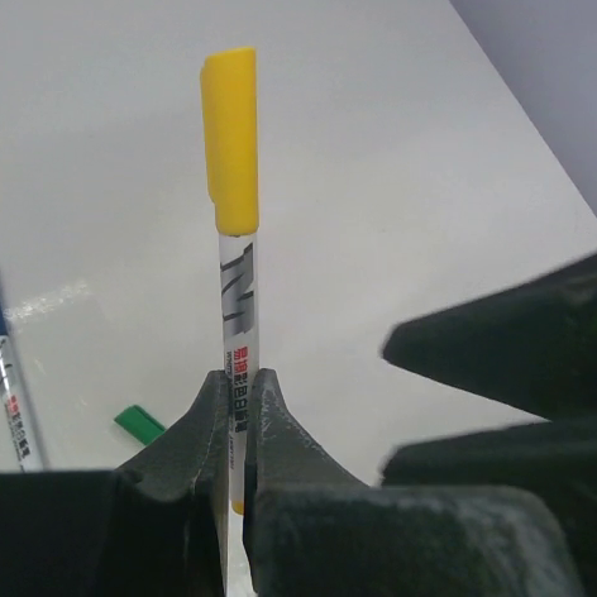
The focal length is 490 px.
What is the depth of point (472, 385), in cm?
14.6
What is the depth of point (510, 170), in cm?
49.8
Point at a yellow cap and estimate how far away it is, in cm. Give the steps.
Pixel: (228, 72)
Opposite edges: (227, 51), (232, 234)
Size in pixels = √((232 - 227)² + (234 - 51)²) = 183 px
True size ≈ 4.0 cm
Distance = focal length × true size / size in pixels = 490 × 4.0 / 183 = 10.7 cm
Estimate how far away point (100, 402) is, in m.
0.262
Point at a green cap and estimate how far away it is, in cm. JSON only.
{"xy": [134, 419], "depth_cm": 25.8}
